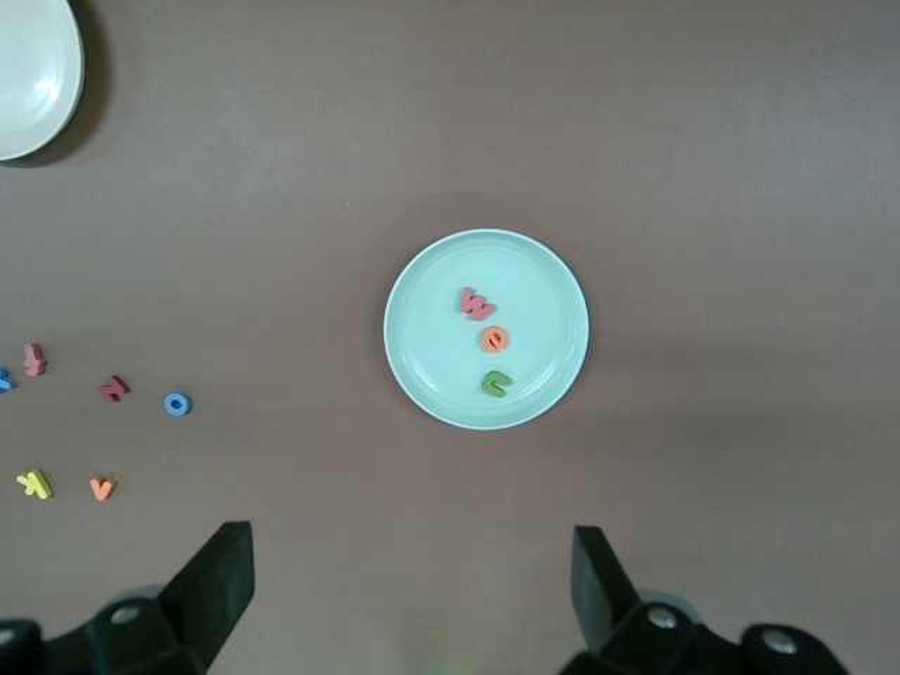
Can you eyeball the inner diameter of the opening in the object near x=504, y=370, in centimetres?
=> 18.8 cm
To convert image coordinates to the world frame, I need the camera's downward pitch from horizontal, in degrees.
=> 78 degrees
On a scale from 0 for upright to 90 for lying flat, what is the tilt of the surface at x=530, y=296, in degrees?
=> 86 degrees
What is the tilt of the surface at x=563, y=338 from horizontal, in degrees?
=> 27 degrees
